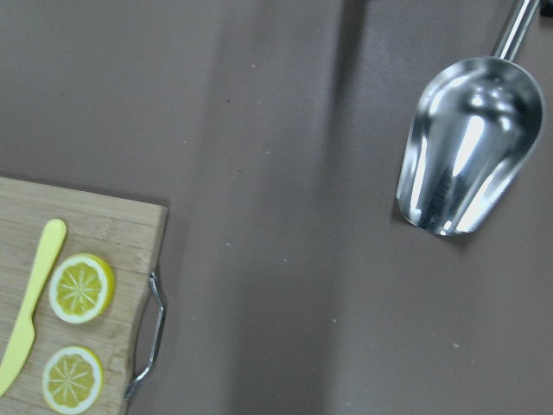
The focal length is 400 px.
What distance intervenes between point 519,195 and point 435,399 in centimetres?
19.1

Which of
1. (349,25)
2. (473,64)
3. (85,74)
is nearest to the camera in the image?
(473,64)

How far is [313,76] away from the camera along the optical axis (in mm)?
394

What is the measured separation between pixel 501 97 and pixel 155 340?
1.226 ft

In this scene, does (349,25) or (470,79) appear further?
(349,25)

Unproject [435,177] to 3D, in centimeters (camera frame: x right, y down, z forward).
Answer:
(13.4, -2.4, 34.0)

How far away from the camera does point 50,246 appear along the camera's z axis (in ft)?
1.25

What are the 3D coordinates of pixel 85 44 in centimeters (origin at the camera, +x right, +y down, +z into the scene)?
(-21.1, -17.7, 43.7)

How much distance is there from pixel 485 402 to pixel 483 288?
9.4 centimetres

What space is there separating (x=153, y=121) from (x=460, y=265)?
0.33 meters

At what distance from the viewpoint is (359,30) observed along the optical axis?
0.39 m

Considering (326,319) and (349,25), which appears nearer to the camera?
(326,319)

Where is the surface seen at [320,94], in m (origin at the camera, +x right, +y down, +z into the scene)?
(0.042, -0.109, 0.390)

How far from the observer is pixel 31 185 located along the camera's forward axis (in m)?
0.40

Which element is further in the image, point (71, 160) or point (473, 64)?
point (71, 160)

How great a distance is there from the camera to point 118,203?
384mm

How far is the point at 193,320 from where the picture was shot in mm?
375

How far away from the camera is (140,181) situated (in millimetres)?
403

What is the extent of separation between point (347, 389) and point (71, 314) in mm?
254

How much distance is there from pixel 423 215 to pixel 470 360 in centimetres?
12.8

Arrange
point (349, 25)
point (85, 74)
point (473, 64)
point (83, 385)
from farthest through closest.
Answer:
point (85, 74)
point (349, 25)
point (83, 385)
point (473, 64)

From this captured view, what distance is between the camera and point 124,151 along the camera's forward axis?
0.41 meters

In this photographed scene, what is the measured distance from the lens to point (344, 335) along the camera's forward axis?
35.5 centimetres
